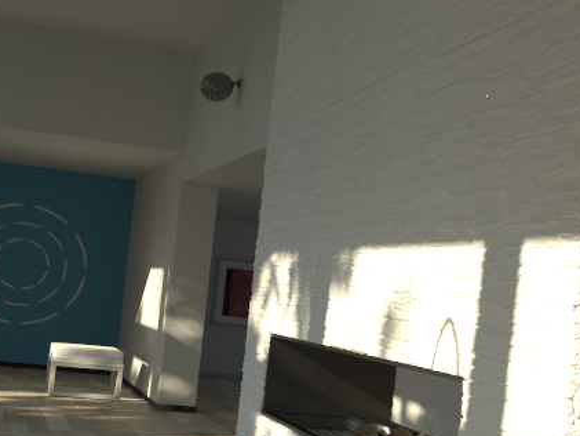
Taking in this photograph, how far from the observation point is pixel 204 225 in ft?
34.7

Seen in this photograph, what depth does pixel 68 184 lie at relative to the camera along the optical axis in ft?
45.0

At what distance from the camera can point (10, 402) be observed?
991cm

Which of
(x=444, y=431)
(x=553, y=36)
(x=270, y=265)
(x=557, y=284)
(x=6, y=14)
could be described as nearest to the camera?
(x=557, y=284)

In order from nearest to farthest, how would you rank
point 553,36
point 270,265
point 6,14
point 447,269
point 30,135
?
point 553,36
point 447,269
point 270,265
point 6,14
point 30,135

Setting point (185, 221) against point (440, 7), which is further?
point (185, 221)

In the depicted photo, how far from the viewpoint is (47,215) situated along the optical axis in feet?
44.8

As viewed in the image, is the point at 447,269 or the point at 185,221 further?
the point at 185,221

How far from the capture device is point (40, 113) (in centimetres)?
1029

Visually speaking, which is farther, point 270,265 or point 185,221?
point 185,221

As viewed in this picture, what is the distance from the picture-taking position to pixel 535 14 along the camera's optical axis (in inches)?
135

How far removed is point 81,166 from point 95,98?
8.76 feet

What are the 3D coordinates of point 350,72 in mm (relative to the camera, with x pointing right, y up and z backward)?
(259, 611, -5208)

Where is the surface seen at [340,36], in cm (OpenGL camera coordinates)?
(23, 79, -542)

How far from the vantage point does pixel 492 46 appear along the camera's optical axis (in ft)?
12.2

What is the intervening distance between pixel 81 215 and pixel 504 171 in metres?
10.7

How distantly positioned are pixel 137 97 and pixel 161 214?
1431 millimetres

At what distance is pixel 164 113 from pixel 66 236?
142 inches

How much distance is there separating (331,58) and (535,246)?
8.23 feet

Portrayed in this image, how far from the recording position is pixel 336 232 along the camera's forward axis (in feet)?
16.7

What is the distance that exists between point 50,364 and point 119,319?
2591mm

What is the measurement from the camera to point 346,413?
243 inches

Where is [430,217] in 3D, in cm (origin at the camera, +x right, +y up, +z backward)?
(47, 0, -404)
